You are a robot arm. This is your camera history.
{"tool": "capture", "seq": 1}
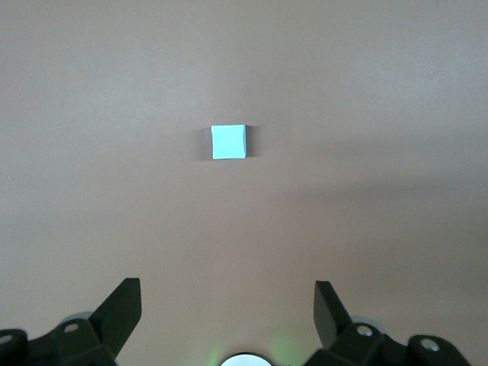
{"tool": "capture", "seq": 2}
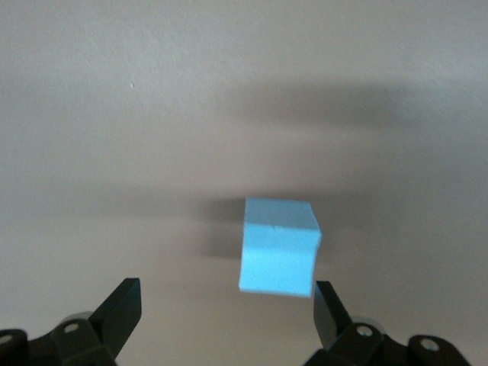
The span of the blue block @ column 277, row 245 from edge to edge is 56 mm.
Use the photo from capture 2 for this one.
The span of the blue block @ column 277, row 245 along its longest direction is 81 mm.
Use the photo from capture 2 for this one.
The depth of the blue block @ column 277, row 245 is 220 mm.
